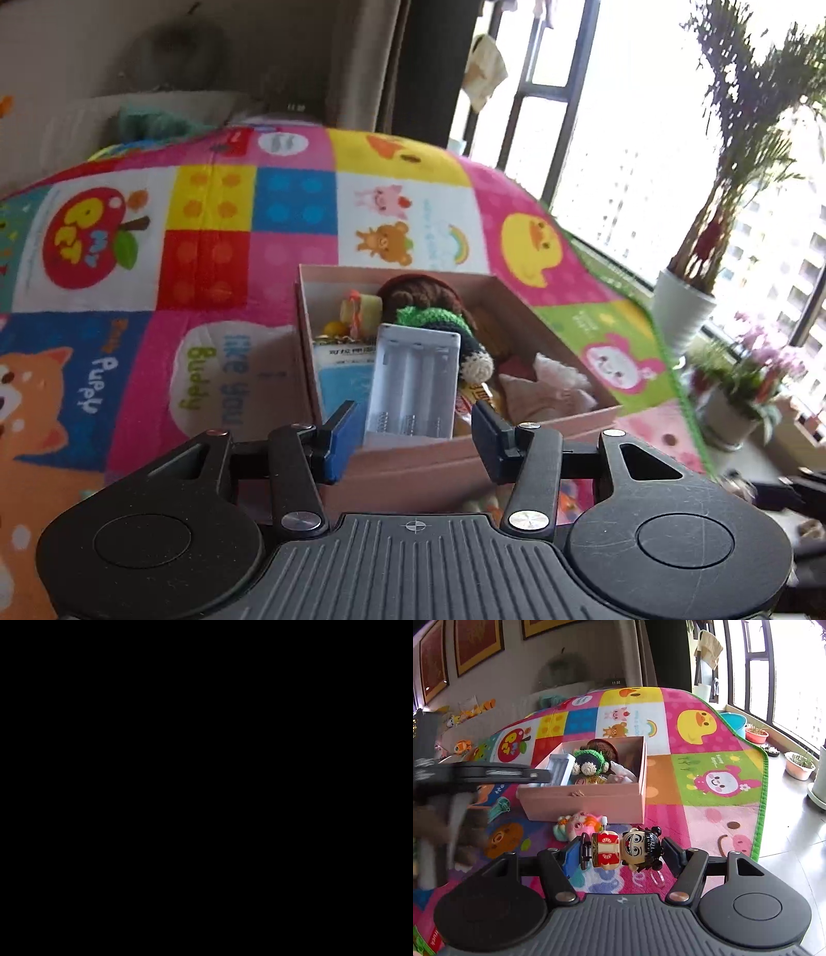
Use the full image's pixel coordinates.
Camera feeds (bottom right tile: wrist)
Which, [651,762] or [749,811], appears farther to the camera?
[651,762]

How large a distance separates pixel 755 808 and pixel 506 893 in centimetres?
35.2

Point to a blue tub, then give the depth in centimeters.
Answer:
(733, 721), 103.7 centimeters

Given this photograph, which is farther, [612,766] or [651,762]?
[651,762]

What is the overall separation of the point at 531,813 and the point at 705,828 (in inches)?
10.97

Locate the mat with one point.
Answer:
[697,785]

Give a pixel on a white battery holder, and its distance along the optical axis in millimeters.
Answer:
[561,769], 307 millimeters

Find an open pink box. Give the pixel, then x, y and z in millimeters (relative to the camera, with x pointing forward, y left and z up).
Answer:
[583, 801], at (270, 54, -9)

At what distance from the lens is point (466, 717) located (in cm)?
131.0

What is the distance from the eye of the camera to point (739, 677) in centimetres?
238.7

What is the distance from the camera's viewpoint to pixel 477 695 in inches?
51.08

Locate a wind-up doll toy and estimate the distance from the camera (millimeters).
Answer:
[619, 850], 122 millimeters

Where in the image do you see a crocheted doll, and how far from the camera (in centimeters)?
(591, 761), 32.3 centimeters

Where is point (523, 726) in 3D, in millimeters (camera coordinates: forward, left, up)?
(588, 348, 242)

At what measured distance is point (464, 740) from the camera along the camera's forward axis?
127.8cm

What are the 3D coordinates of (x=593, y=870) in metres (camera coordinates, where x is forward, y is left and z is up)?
(0.224, 0.036, -0.093)

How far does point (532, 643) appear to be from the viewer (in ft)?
3.508

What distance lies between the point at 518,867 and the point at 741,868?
0.104 m

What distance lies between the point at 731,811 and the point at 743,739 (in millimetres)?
290

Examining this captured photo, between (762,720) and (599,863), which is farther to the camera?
(762,720)

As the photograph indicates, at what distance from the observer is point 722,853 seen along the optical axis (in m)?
0.219

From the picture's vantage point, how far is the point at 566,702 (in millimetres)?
625

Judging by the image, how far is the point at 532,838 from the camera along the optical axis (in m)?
0.278
